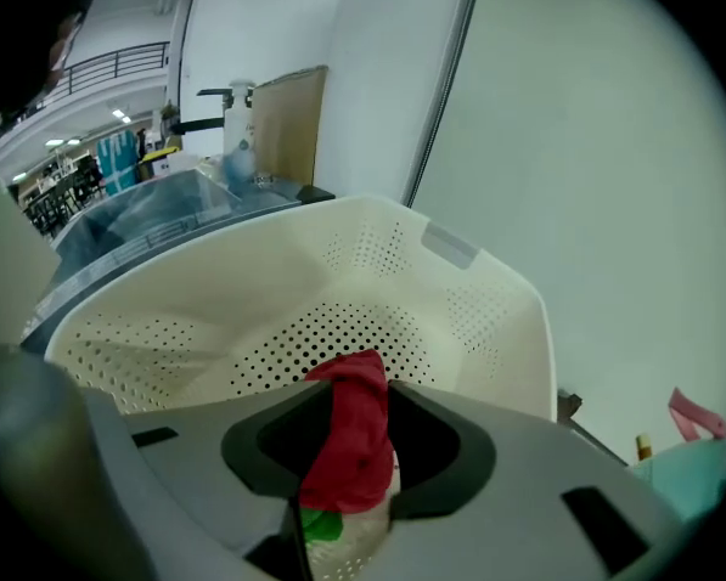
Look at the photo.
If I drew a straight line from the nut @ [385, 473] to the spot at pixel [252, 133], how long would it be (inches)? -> Can't see any nut
